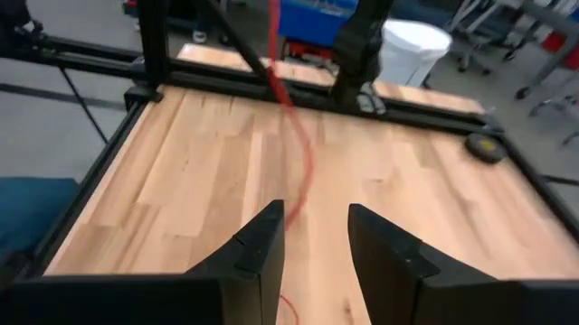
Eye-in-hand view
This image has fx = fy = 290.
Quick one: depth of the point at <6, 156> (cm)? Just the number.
123.8
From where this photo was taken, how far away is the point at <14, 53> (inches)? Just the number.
19.6
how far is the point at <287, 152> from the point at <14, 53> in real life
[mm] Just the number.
498
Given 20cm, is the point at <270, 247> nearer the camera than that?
Yes.
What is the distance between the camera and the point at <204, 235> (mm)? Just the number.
349
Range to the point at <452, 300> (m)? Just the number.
0.050
